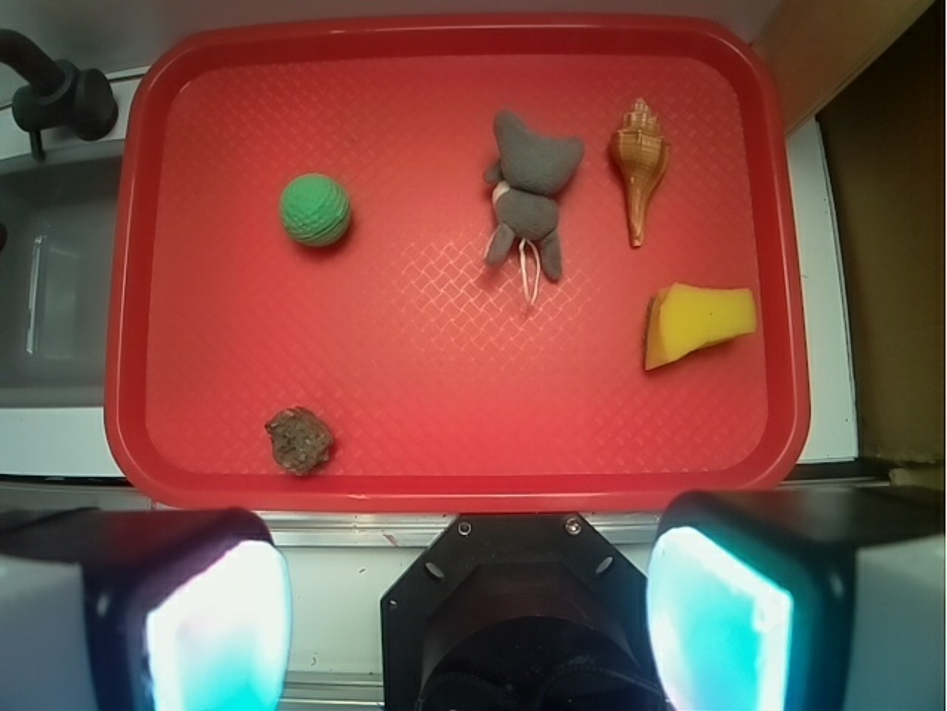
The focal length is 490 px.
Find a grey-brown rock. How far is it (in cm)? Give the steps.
Pixel: (302, 442)
Opposite edges: (277, 413), (318, 465)
Span in the image = √((318 − 277)² + (465 − 413)²) = 66 px
Real span ≈ 3.8 cm
Distance = focal length × real span ÷ span in the image = 490 × 3.8 ÷ 66 = 28.2 cm
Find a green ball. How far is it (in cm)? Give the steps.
Pixel: (315, 211)
Opposite edges: (315, 174), (315, 246)
Span in the image = 246 − 174 = 72 px
Real span ≈ 4.3 cm
Distance = focal length × real span ÷ span in the image = 490 × 4.3 ÷ 72 = 29.3 cm
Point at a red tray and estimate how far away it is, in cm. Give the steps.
Pixel: (446, 489)
Opposite edges: (115, 271), (797, 259)
Span in the image = √((797 − 115)² + (271 − 259)²) = 682 px
Real span ≈ 42.4 cm
Distance = focal length × real span ÷ span in the image = 490 × 42.4 ÷ 682 = 30.5 cm
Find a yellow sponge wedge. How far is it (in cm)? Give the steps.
Pixel: (696, 323)
Opposite edges: (682, 284), (705, 347)
Span in the image = √((705 − 682)² + (347 − 284)²) = 67 px
Real span ≈ 3.9 cm
Distance = focal length × real span ÷ span in the image = 490 × 3.9 ÷ 67 = 28.5 cm
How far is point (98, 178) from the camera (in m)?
0.331
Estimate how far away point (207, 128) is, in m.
0.319
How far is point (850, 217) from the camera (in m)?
0.302
